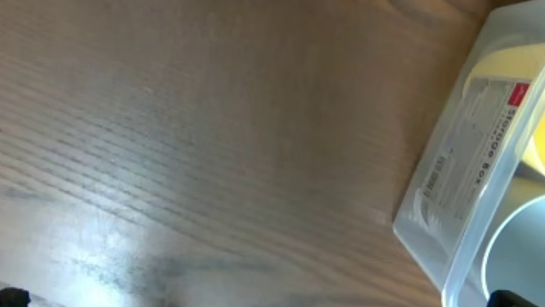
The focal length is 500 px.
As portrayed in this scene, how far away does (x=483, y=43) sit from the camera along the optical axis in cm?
30.9

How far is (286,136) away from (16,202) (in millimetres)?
171

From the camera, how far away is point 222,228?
12.64 inches

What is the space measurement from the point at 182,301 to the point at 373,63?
19.8 centimetres

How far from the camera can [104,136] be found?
295 mm

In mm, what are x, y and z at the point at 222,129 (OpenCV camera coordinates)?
(-31, -15, 306)

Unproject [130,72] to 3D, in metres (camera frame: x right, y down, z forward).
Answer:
(-0.084, -0.048, 0.289)

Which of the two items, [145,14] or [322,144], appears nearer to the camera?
[145,14]

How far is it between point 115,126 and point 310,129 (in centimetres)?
12.0

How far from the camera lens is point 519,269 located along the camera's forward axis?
0.30 m

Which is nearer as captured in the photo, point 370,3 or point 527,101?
point 527,101

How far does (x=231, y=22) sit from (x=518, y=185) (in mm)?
183

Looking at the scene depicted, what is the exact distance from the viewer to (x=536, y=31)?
0.841 feet

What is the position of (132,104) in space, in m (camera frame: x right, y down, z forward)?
(-0.084, -0.029, 0.293)

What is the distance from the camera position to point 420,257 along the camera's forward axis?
11.52 inches

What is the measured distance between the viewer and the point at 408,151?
330 millimetres

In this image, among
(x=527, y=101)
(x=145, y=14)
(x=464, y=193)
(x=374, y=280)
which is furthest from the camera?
(x=374, y=280)

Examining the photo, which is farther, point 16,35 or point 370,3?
point 370,3

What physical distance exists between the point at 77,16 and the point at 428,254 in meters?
0.24

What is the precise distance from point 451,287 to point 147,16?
0.22 m

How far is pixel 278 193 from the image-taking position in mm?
322

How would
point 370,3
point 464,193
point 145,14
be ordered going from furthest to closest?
point 370,3 > point 145,14 > point 464,193

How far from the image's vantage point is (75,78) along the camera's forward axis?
285 mm
